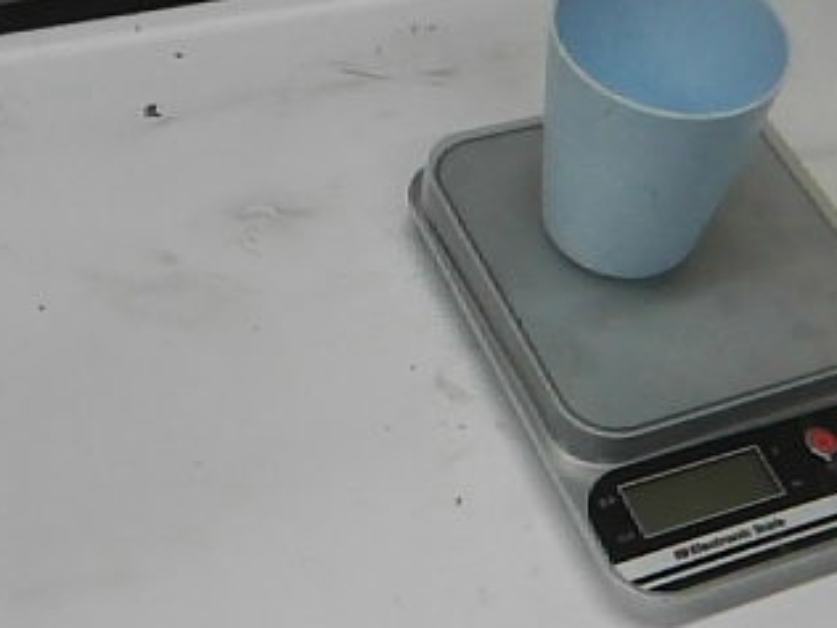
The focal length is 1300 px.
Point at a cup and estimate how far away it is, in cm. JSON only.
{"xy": [666, 62], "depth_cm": 43.9}
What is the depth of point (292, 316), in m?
0.473
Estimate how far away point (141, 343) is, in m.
0.458
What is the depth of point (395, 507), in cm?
43.4
